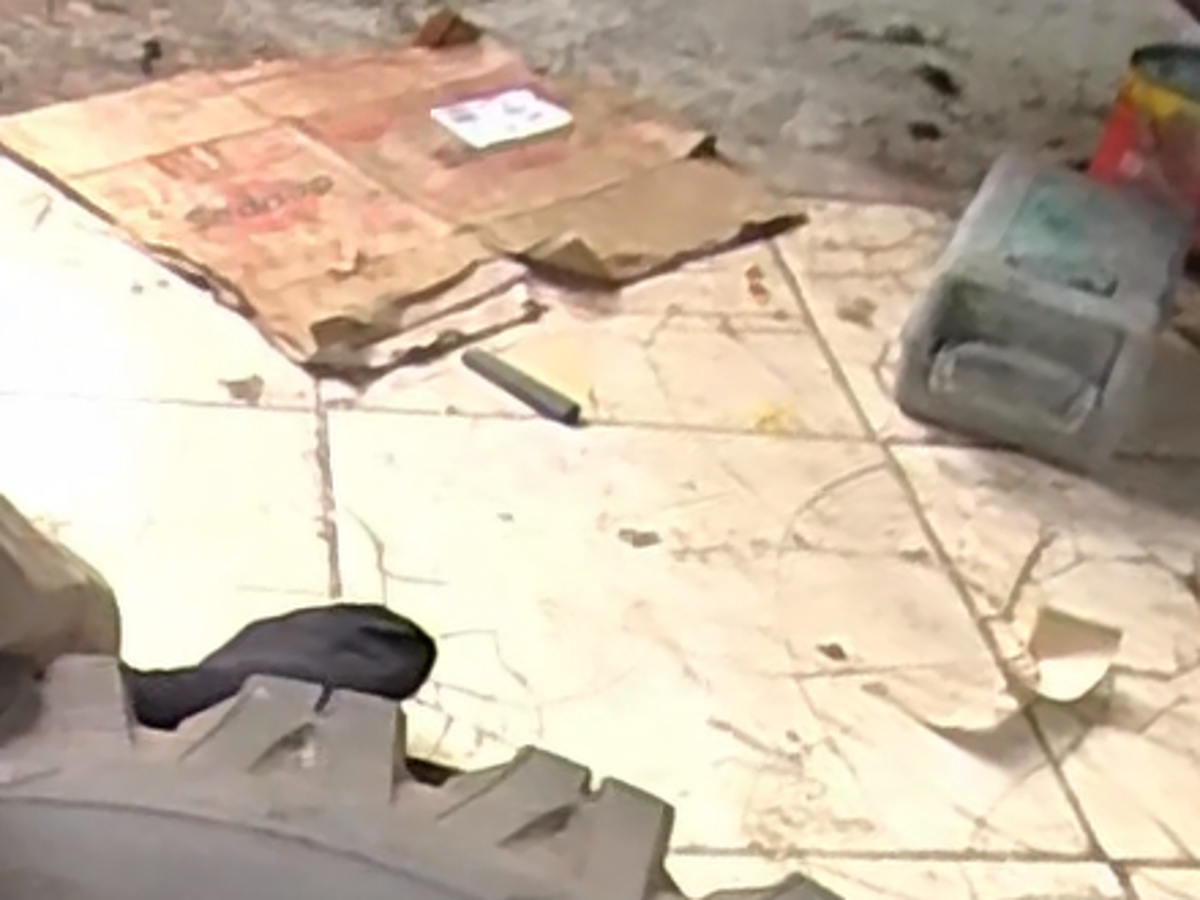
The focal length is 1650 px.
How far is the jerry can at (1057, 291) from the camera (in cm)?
106.6
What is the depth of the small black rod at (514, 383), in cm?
113.1
